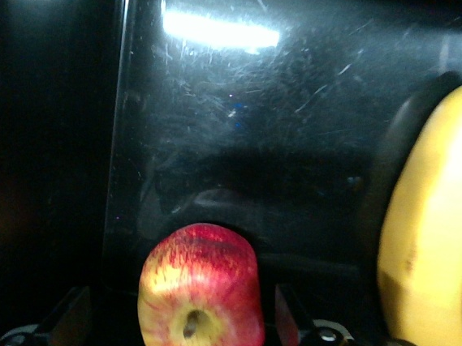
Q1. How far does the apple located at x=200, y=318 lie from the point of view of this shot (meters)? Round it.
A1. 0.15

Q2. In 3D, how far are the fingertips from the banana located at x=419, y=261 (meters)? Round it.
A2. 0.12

